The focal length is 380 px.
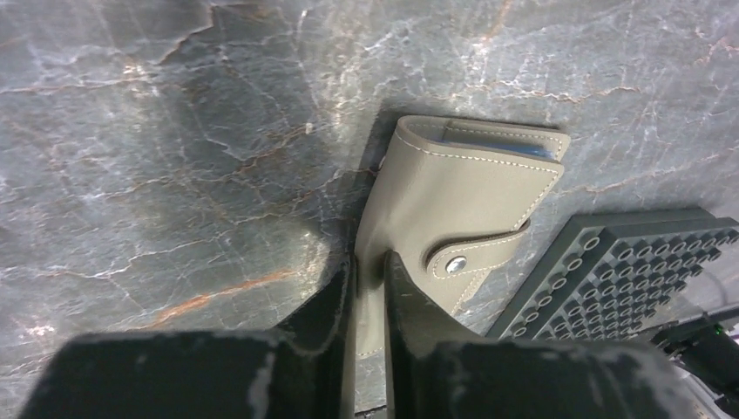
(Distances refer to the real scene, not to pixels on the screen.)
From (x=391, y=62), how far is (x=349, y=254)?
7.1 centimetres

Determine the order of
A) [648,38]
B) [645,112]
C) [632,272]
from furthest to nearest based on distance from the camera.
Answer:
1. [632,272]
2. [645,112]
3. [648,38]

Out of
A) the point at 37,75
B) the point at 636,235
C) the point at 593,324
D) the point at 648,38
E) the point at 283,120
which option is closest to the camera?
the point at 37,75

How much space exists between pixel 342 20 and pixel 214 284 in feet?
0.336

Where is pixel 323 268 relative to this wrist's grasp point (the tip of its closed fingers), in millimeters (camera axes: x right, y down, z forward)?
(-19, 5, 7)

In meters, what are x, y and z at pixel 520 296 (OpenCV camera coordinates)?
(0.089, 0.053, 0.231)

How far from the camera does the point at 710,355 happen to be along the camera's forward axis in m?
0.459

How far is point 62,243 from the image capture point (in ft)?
0.356

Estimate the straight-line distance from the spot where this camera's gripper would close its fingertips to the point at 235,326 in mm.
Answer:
67

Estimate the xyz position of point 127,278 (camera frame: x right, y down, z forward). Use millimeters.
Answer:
(-83, 22, 125)

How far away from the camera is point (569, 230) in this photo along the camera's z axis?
0.652 ft

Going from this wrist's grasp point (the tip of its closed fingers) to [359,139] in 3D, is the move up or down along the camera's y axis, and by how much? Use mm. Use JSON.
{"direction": "up", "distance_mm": 41}

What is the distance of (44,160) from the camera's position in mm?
93

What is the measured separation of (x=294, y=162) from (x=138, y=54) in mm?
48

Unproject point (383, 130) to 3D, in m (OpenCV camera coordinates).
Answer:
(0.002, -0.026, 0.122)

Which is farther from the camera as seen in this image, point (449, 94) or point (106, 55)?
point (449, 94)

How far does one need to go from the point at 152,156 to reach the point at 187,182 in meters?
0.012

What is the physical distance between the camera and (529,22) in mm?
114

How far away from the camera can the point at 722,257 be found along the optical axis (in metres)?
0.336

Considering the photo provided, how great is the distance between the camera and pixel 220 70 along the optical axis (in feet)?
0.306

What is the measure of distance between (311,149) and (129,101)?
1.91 inches

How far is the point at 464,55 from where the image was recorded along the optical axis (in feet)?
0.373

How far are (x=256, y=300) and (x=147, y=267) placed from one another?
0.145 feet

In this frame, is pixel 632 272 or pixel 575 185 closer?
pixel 575 185

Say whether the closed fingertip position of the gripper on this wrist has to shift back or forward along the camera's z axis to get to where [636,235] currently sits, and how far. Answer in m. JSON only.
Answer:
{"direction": "forward", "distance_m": 0.049}

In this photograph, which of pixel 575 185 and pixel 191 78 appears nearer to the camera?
pixel 191 78

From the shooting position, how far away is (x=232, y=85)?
9.6 centimetres
